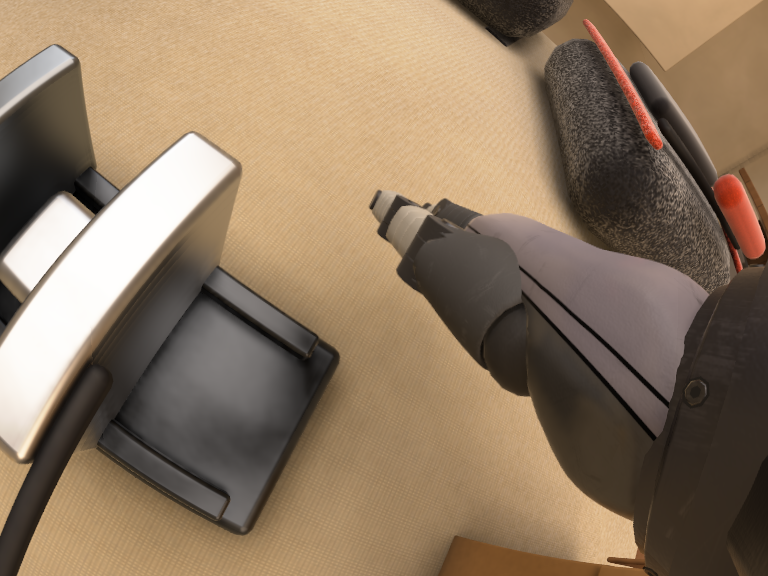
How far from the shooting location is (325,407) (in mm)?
220

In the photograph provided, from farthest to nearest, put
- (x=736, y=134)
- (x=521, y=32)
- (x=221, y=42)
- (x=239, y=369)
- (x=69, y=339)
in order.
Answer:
(x=736, y=134), (x=521, y=32), (x=221, y=42), (x=239, y=369), (x=69, y=339)

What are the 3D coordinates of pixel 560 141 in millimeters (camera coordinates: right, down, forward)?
(269, -223, 498)

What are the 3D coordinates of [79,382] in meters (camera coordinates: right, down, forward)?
(-0.081, 0.025, 0.074)

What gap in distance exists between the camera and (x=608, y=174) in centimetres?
37.4

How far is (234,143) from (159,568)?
28.5cm

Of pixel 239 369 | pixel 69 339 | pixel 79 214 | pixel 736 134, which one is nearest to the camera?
pixel 69 339

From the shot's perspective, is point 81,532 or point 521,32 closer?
point 81,532

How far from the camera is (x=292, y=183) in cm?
26.4

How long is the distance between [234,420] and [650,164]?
18.77 inches

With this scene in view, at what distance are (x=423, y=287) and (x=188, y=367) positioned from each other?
0.423ft

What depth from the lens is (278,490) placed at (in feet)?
0.616

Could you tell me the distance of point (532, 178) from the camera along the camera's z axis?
0.438 m

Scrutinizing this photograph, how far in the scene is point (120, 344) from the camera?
0.320 ft

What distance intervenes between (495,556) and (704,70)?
2.512 m

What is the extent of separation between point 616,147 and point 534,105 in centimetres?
22.4

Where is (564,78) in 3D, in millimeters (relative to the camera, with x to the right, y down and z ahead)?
(291, -337, 490)

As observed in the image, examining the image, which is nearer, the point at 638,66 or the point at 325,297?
the point at 325,297

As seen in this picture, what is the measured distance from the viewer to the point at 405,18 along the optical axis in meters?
0.454

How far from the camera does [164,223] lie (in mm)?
97

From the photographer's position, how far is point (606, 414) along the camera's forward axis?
0.151ft

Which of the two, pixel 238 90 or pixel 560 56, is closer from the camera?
pixel 238 90

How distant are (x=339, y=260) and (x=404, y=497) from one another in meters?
0.169
